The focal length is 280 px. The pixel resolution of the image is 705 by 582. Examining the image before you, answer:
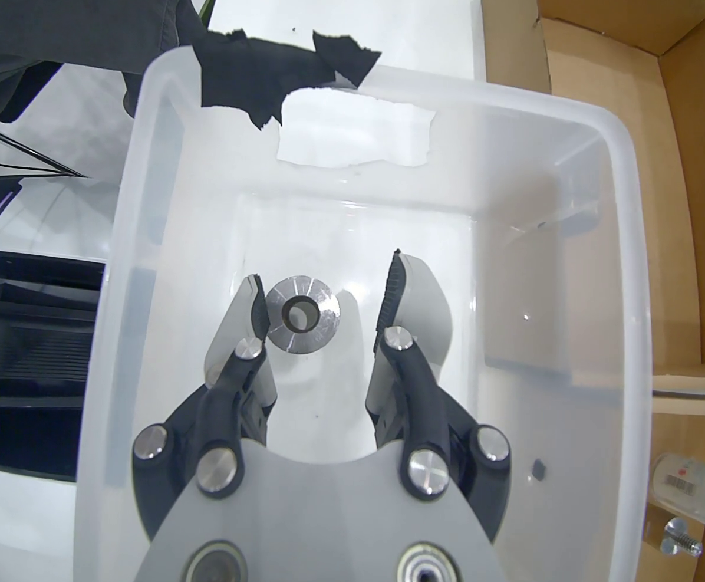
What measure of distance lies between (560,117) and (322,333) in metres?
0.140

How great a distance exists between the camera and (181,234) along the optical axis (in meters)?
0.175

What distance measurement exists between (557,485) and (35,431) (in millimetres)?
681

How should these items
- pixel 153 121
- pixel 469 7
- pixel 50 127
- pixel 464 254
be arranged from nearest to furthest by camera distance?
pixel 153 121
pixel 464 254
pixel 469 7
pixel 50 127

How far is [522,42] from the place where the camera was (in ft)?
0.560

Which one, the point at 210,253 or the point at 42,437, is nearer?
the point at 210,253

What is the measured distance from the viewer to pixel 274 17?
202 mm

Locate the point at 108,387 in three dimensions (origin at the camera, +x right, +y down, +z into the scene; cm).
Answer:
(-7.5, 3.0, 8.1)

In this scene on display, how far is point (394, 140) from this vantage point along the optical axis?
8.10 inches

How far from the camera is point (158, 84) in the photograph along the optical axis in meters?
0.090

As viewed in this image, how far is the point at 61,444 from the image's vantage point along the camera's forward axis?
391 mm

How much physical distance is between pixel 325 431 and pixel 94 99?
107.9 centimetres

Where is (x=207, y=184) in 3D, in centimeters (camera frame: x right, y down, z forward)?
(-9.7, -7.1, 17.8)

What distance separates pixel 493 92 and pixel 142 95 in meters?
0.132

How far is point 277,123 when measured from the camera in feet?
0.395

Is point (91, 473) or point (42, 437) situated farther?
point (42, 437)

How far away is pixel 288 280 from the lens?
0.446ft

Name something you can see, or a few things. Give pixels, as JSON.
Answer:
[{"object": "clear plastic bin", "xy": [616, 153]}]
